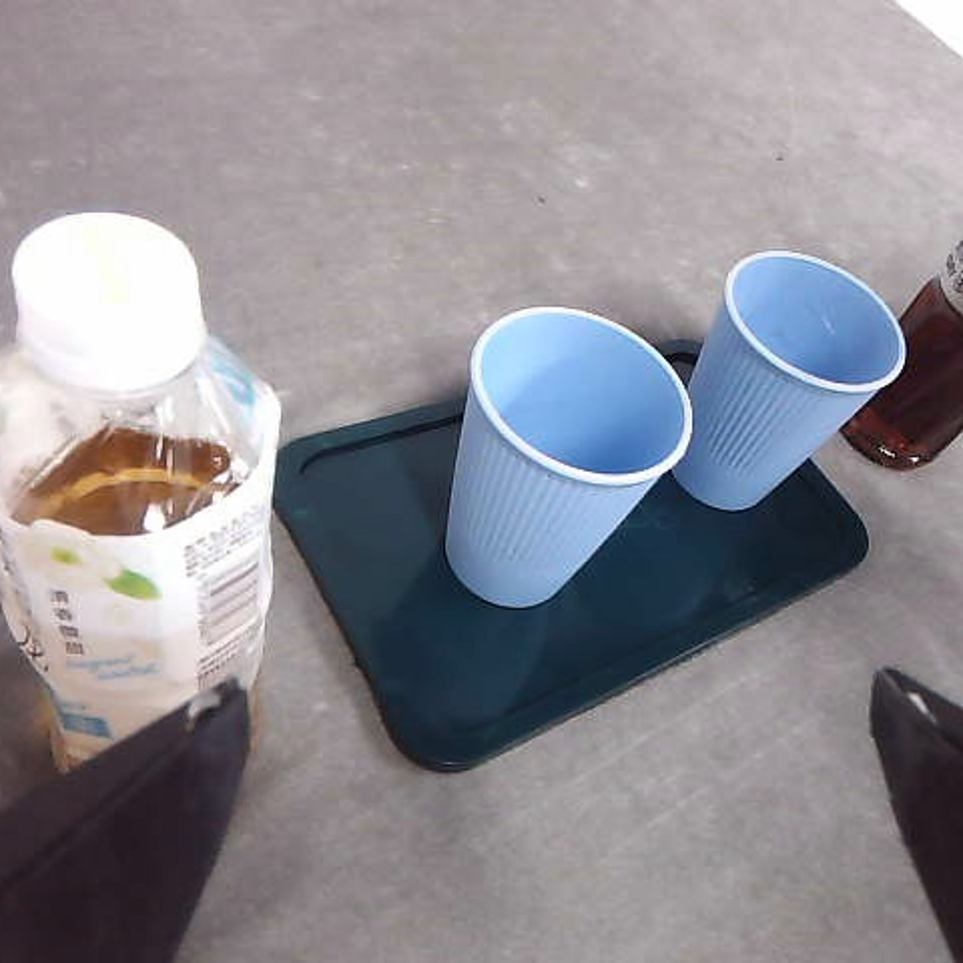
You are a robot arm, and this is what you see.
- Which direction, left or right, aligns the end effector with the cap located at (103,281)? Tell me briefly.
- Pretty sure it's left.
- Give me the in-plane correction for aiming the gripper at the bottle located at (113,440). Answer in centimetres. Tell me briefly.
- Adjust 8.8 cm to the left and 1.7 cm up.
- Give me the range from the camera to the cap located at (103,281). Answer in centimetres. Tell me briefly.
- Looks like 16.2 cm.
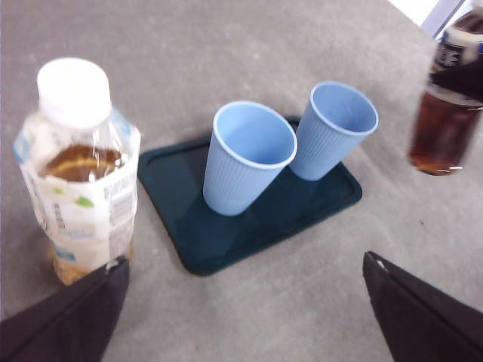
- Which direction, left or right, aligns the end effector with the cap located at (72,84)? Tell me briefly.
- Pretty sure it's left.
- Give me the in-plane correction for aiming the gripper at the bottle located at (76,147). Answer in centimetres. Tell me briefly.
- Adjust 8.7 cm to the left and 2.6 cm up.
- Give me the range from the camera to the cap located at (72,84). Answer in centimetres. Tell me briefly.
- Looks like 15.8 cm.
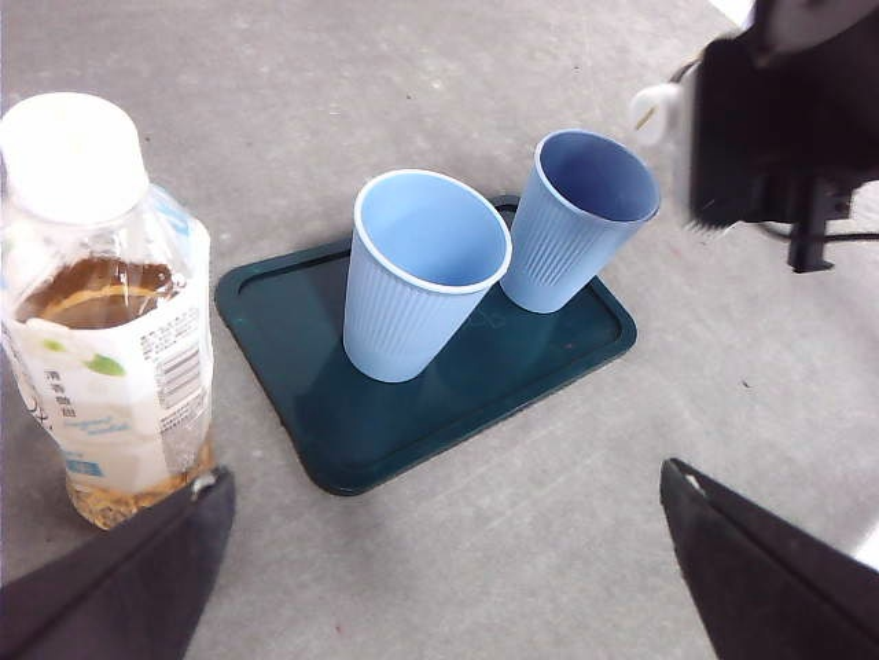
- Which direction, left or right, aligns the end effector with the bottle? Tell me briefly.
- Pretty sure it's left.
- Give me the in-plane correction for aiming the gripper at the cap located at (69,143). Answer in centimetres. Tell me briefly.
- Adjust 9.3 cm to the left and 6.0 cm up.
- Give me the range from the camera to the bottle. Answer in centimetres. Tell me briefly.
- Looks like 17.0 cm.
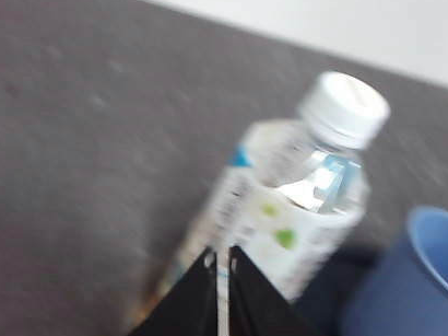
- Which direction, left or right, aligns the end effector with the cap? Tell me briefly.
- Pretty sure it's right.
- Give me the range from the camera to the cap. Answer in centimetres. Tell me briefly.
- Looks like 19.4 cm.
